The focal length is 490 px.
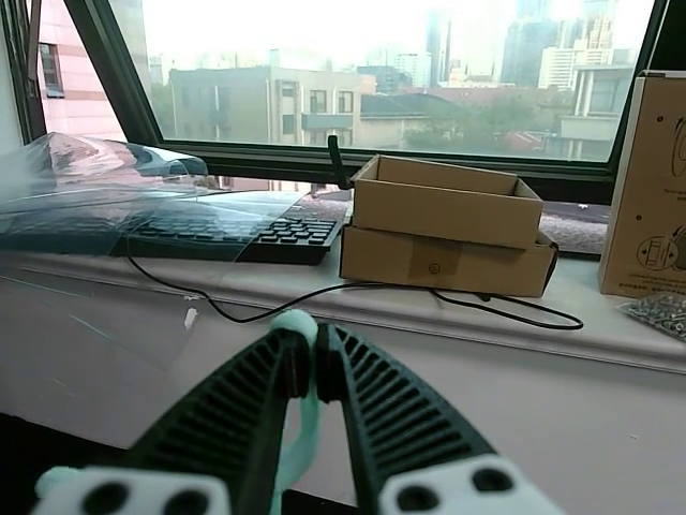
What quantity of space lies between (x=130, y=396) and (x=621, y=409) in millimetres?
442

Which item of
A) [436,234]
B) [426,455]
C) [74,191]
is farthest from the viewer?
[74,191]

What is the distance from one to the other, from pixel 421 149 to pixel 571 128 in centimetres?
18.8

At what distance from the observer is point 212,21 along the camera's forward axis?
0.64 meters

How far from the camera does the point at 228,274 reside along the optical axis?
0.41m

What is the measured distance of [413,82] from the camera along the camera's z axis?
62.8 centimetres

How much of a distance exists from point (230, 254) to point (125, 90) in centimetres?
36.5

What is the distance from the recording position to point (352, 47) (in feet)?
2.04

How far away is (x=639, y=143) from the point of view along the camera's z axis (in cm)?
34.7

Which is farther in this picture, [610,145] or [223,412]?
[610,145]

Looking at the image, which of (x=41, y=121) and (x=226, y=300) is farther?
(x=41, y=121)

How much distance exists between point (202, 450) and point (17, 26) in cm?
64.6

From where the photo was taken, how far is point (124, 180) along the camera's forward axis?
0.52 metres

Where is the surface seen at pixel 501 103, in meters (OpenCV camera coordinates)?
(0.204, -0.185, 0.614)

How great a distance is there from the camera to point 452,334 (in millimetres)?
370

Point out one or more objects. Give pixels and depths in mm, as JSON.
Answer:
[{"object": "keyboard", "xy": [252, 237], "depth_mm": 439}]

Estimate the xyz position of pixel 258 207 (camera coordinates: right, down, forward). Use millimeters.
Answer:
(-83, -44, 502)

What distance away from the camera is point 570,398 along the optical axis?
0.38 meters
